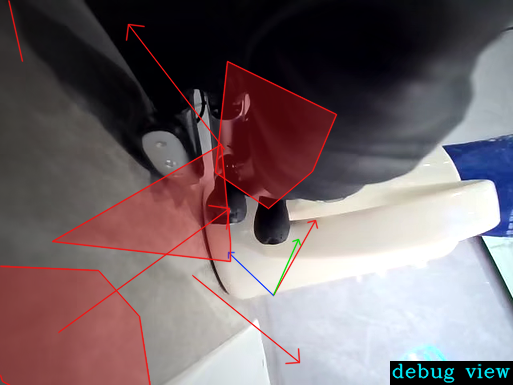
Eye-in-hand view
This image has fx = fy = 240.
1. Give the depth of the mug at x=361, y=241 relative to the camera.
About 5.0 in
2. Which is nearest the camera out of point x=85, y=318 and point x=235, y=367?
Point x=85, y=318
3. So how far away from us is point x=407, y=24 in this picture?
About 1.5 in
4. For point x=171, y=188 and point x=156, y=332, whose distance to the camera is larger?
Point x=171, y=188
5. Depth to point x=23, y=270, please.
About 1.5 in
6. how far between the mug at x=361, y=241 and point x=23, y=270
About 4.9 in
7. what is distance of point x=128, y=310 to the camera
About 2.3 in
